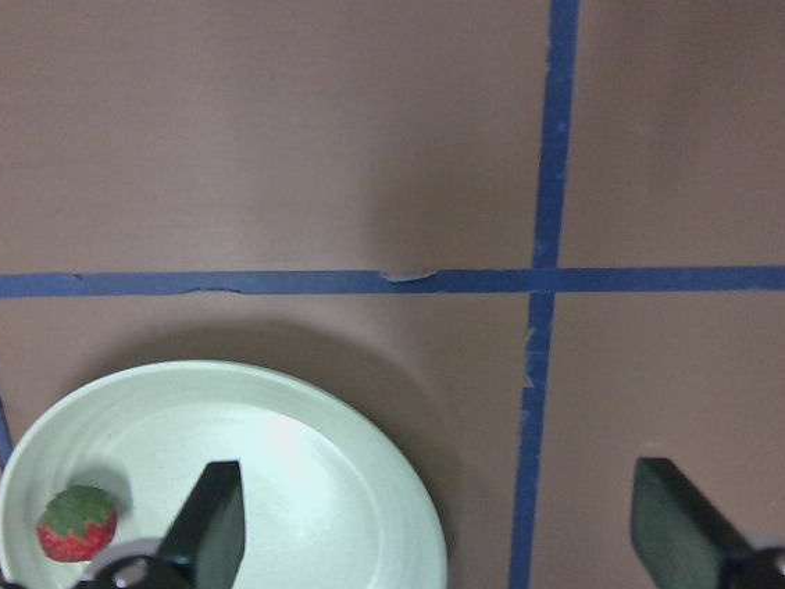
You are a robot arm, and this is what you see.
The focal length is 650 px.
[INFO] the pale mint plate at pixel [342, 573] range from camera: 29.8 cm
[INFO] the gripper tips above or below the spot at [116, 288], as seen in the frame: below
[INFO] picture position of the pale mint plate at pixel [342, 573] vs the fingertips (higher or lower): lower
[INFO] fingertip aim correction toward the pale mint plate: left 3.5 cm; down 10.4 cm
